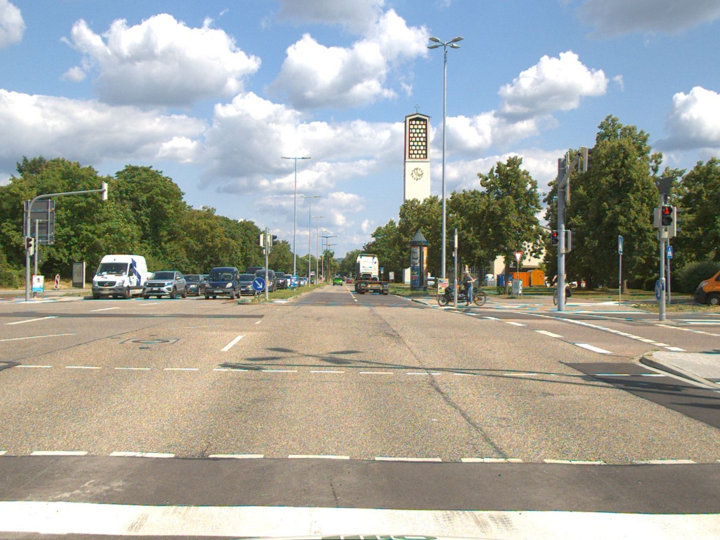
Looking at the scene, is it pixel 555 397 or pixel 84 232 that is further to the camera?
pixel 84 232

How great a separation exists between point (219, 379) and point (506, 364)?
15.3 feet

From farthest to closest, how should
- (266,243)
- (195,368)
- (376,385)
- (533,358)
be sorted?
1. (266,243)
2. (533,358)
3. (195,368)
4. (376,385)

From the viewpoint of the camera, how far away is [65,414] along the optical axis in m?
7.22

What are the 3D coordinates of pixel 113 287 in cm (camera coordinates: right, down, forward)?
(-1422, 96, 4149)

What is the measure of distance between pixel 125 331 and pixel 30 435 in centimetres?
991

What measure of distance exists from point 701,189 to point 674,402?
2211 inches

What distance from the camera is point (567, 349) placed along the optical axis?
13526 mm

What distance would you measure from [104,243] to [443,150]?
49799 millimetres

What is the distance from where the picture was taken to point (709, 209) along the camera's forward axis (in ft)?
171

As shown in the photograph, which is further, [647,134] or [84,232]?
[84,232]

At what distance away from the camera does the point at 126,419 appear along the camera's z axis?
696 centimetres

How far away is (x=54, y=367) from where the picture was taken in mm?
10293

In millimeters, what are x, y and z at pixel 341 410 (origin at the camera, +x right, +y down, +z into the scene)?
(-200, 1431, 7776)

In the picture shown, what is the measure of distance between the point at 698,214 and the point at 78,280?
52936 mm

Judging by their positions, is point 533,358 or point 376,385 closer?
point 376,385

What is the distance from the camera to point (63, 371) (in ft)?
32.8

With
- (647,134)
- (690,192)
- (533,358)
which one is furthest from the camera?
(690,192)

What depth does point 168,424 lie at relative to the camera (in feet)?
22.8

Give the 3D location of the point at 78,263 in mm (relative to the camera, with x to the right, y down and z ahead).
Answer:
(-30205, -727, 77313)

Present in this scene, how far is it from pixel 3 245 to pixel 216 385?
5986cm

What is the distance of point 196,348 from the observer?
12.8 m

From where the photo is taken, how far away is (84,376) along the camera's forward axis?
9474 mm
